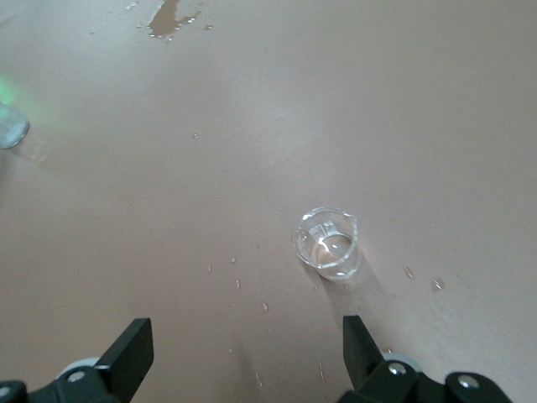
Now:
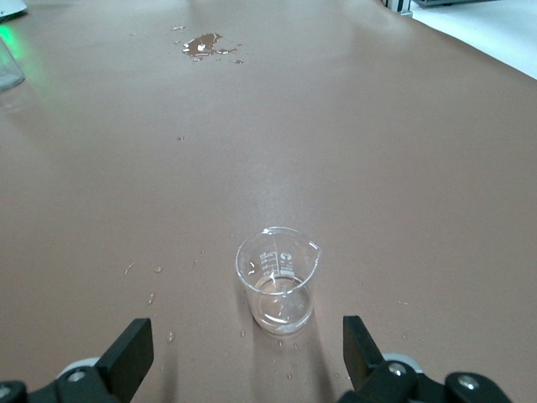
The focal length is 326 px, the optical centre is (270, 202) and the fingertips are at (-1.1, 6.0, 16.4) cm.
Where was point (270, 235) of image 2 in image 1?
[311, 217]
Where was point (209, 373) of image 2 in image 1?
[303, 323]
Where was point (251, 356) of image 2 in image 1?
[328, 302]
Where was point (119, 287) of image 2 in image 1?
[210, 283]
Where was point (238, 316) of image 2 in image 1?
[308, 276]
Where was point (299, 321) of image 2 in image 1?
[354, 267]
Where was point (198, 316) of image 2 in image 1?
[278, 286]
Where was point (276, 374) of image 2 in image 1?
[350, 308]
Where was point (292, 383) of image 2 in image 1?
[364, 311]
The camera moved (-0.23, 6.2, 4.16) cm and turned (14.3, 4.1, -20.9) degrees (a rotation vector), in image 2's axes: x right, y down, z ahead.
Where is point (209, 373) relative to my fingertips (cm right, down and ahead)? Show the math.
Match in image 1: (303, 323)
Lens distortion: small
With the camera's turn undone = (303, 323) rotated by (-14.3, -4.1, 20.9) degrees = (215, 426)
Parallax in y = 426 − 373 = 53 px
Pixels from centre = 426 − 202 = 224 px
Depth = (focal length × move down − pixels from centre × move ahead) ÷ parallax = (326 × 6.2 − 224 × 4.16) ÷ 53 = (2021.2 − 931.84) ÷ 53 = 1089.36 ÷ 53 = 20.6 cm
Right of the camera = (x − centre x) × depth ÷ focal length = (209 − 270) × 20.6 ÷ 326 = -3.9 cm
Down from the camera = (y − centre y) × depth ÷ focal length = (373 − 202) × 20.6 ÷ 326 = 10.8 cm
Offset = (right, down, depth) − fingertips = (-3.9, 10.8, 20.6) − (-1.1, 6.0, 16.4) = (-2.8, 4.8, 4.2) cm
Would the fingertips close on that exact spot? no
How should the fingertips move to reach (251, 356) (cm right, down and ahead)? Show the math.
Match in image 1: (328, 302)
Lens distortion: small
With the camera's turn undone = (328, 302) rotated by (-14.3, -4.1, 20.9) degrees = (250, 410)
Parallax in y = 410 − 356 = 54 px
Pixels from centre = 410 − 202 = 208 px
Depth = (focal length × move down − pixels from centre × move ahead) ÷ parallax = (326 × 6.2 − 208 × 4.16) ÷ 54 = (2021.2 − 865.28) ÷ 54 = 1155.92 ÷ 54 = 21.4 cm
Right of the camera = (x − centre x) × depth ÷ focal length = (251 − 270) × 21.4 ÷ 326 = -1.2 cm
Down from the camera = (y − centre y) × depth ÷ focal length = (356 − 202) × 21.4 ÷ 326 = 10.1 cm
Offset = (right, down, depth) − fingertips = (-1.2, 10.1, 21.4) − (-1.1, 6.0, 16.4) = (-0.1, 4.1, 5.0) cm
Would the fingertips close on that exact spot? no
